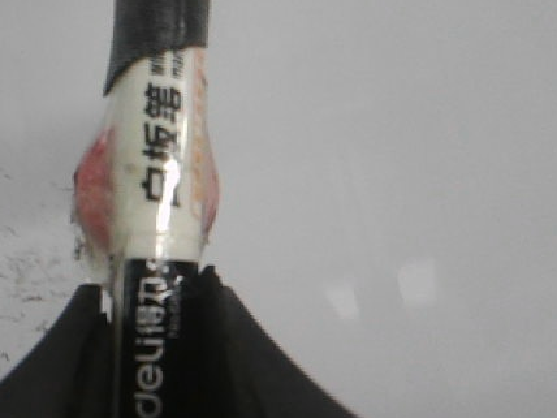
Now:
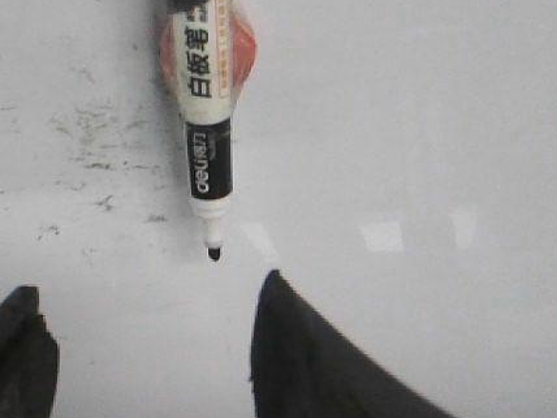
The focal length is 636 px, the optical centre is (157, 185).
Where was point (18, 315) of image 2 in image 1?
on the gripper
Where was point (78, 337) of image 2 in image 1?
out of view
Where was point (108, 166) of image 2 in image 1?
[40, 297]
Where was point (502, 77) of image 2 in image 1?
[326, 187]
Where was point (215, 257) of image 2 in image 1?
hidden
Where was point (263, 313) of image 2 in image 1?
on the gripper
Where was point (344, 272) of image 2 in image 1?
hidden
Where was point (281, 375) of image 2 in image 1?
on the gripper
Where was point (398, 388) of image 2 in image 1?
on the gripper
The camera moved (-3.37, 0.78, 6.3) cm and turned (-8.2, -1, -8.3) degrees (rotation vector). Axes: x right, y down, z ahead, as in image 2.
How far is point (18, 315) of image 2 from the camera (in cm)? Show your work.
Match in image 1: it moves with the camera, so can't triangulate
Depth by eye ≈ 10.7 cm
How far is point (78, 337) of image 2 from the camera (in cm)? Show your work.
Match in image 1: out of view, so can't triangulate
Depth by eye ≈ 27.1 cm
